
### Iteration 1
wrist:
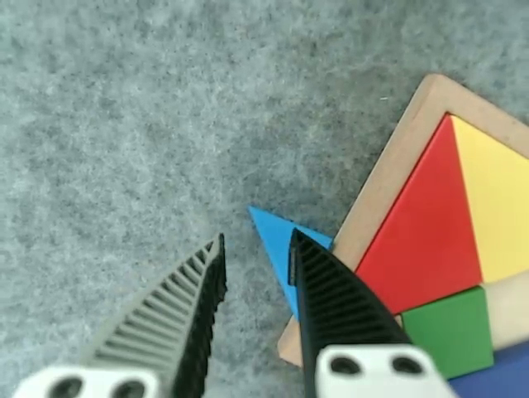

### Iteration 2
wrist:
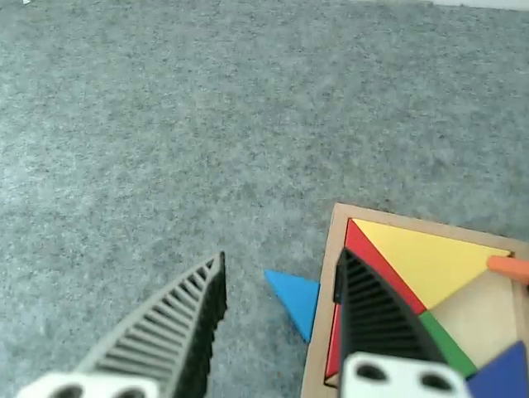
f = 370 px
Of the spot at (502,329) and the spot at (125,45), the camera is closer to the spot at (502,329).
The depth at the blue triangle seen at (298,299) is 21.2 centimeters.
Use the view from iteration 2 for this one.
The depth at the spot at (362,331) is 9.1 centimeters.
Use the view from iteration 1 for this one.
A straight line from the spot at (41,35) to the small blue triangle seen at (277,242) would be 10.7 centimeters long.
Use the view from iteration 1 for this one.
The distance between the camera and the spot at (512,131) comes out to 13.6 centimeters.
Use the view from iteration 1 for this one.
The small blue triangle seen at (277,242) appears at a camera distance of 13.9 centimeters.
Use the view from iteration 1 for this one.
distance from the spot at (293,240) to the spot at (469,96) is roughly 8.1 centimeters
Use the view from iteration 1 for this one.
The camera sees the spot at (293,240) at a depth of 12.1 centimeters.
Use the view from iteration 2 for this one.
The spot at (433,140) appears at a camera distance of 28.8 centimeters.
